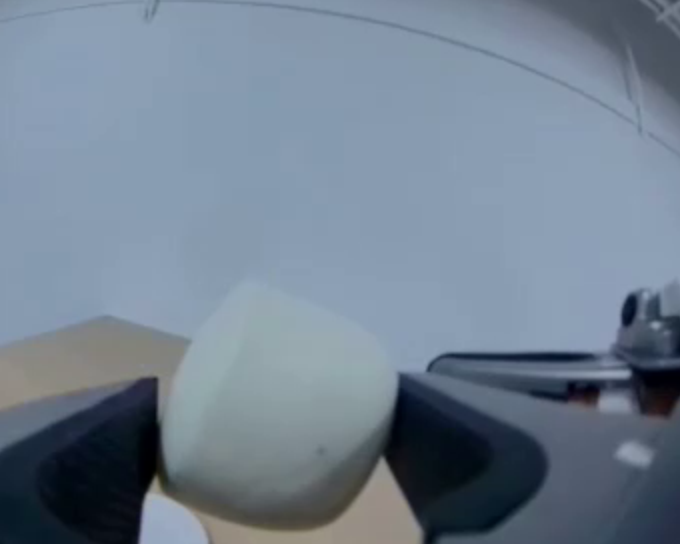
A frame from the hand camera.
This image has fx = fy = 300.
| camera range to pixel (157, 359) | 69 cm |
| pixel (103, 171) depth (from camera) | 78 cm |
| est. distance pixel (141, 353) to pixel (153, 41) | 113 cm |
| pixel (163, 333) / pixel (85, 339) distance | 27 cm |
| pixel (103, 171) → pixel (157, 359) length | 68 cm |
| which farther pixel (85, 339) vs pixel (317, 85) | pixel (317, 85) |
